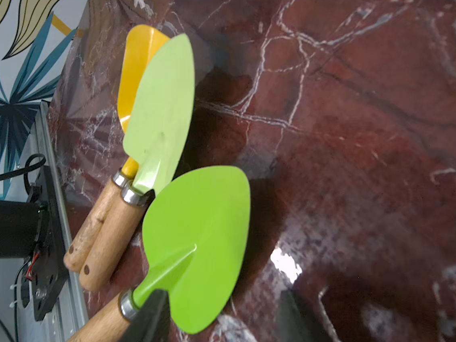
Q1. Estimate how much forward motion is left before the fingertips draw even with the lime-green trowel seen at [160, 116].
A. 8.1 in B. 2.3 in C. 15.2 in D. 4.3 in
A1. D.

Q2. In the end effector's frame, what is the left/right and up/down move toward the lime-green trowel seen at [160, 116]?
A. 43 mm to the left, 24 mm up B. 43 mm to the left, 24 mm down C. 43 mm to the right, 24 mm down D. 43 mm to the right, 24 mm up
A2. A.

